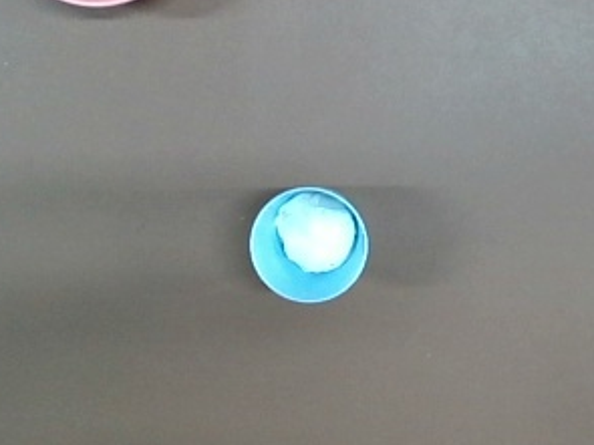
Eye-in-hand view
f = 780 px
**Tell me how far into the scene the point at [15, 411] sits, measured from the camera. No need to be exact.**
65 cm

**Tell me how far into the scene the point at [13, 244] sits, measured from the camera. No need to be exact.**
63 cm

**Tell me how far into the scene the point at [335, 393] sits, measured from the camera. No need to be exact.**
62 cm

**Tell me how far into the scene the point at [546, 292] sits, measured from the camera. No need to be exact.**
59 cm

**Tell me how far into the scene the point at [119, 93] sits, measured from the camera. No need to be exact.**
60 cm

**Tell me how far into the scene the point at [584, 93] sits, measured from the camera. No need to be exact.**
55 cm

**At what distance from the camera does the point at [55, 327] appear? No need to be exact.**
64 cm

